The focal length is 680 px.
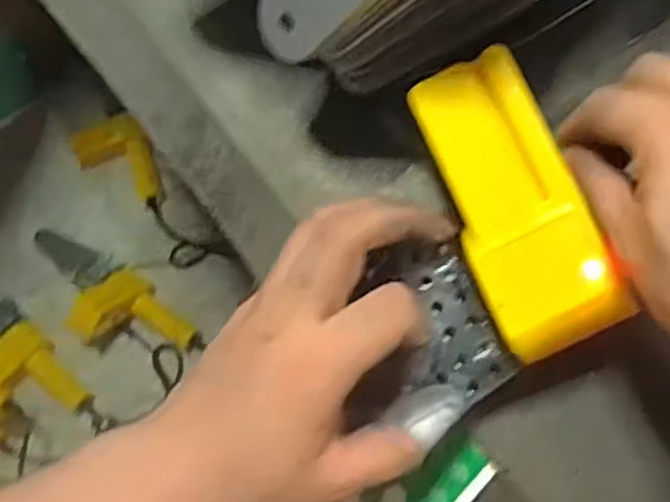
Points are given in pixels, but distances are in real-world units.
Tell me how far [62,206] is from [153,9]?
0.961 metres

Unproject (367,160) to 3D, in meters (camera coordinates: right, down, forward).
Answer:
(0.017, -0.044, 0.317)

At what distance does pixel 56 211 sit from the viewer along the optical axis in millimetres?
1245

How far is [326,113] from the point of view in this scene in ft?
1.057

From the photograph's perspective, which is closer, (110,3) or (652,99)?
(652,99)

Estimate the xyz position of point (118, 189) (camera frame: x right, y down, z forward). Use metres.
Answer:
(-0.345, -0.117, 1.248)

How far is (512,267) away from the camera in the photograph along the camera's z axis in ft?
0.807

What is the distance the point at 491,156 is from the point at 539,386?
10.7 cm

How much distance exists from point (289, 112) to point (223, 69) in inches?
1.59

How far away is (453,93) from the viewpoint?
0.835ft

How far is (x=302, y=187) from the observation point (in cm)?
31.6

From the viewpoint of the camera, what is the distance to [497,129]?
0.815 feet

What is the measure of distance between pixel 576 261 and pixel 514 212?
2.9 cm

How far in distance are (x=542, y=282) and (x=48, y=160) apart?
3.701 ft

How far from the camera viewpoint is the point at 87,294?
112.8 centimetres

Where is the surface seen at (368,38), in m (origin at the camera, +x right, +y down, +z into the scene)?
(0.014, -0.087, 0.269)

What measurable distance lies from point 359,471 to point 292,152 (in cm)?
13.8

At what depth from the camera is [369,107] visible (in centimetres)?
31.7

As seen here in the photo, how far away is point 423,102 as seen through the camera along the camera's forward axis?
0.845 ft
